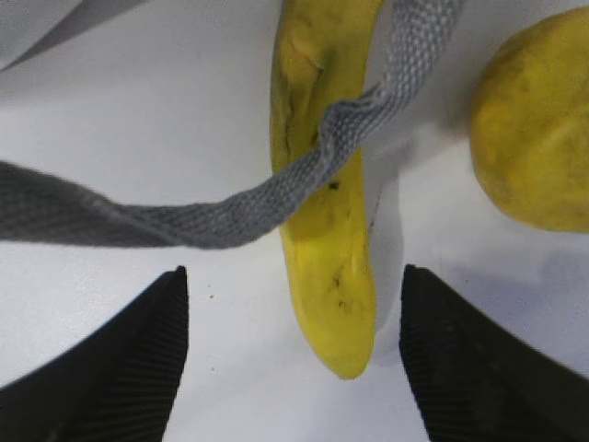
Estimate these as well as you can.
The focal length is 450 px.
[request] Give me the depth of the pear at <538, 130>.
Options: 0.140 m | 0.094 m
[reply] 0.140 m
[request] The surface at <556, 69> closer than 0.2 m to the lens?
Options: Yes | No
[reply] Yes
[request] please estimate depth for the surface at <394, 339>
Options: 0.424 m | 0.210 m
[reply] 0.210 m
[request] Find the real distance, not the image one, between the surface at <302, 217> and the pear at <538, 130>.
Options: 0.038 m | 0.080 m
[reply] 0.080 m
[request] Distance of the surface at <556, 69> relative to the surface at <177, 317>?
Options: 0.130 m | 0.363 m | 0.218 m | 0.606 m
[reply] 0.130 m
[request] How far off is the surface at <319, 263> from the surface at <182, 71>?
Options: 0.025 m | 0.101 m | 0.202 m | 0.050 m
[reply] 0.101 m
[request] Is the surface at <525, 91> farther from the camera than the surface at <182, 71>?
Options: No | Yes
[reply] No
